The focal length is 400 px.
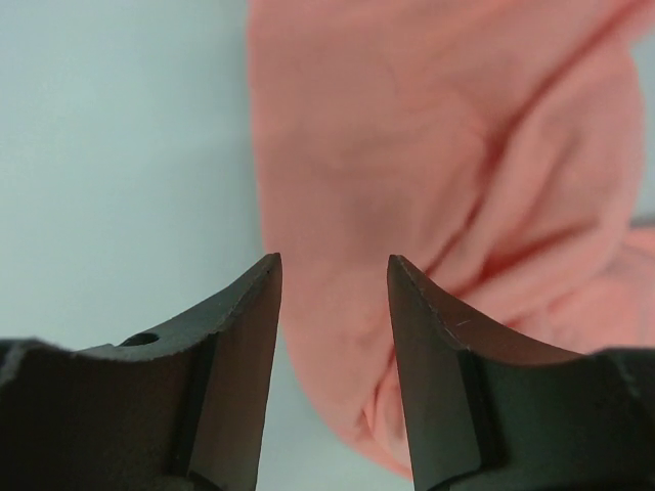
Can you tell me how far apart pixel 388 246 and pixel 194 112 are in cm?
11.1

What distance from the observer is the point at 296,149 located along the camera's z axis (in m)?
0.18

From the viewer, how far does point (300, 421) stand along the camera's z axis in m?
0.23

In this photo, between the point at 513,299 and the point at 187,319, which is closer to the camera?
the point at 187,319

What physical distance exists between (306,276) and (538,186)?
13.6cm

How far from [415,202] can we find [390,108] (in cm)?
4.8

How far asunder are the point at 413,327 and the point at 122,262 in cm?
13.9

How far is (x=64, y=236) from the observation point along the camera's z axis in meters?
0.17

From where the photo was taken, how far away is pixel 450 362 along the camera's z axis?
0.07 metres

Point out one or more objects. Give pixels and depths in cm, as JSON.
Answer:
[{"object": "pink cloth", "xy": [430, 152], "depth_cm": 20.1}]

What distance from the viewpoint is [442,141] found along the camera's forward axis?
0.657 ft

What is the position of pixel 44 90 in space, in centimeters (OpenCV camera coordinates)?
(-11.4, -6.2, 15.6)

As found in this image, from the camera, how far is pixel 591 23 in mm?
200

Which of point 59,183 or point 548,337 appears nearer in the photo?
point 59,183

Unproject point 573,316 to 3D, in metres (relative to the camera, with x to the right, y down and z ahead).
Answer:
(0.152, 0.043, 0.249)

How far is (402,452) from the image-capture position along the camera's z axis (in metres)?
0.24

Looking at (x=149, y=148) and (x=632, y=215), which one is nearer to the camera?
(x=149, y=148)

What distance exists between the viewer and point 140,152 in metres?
0.17
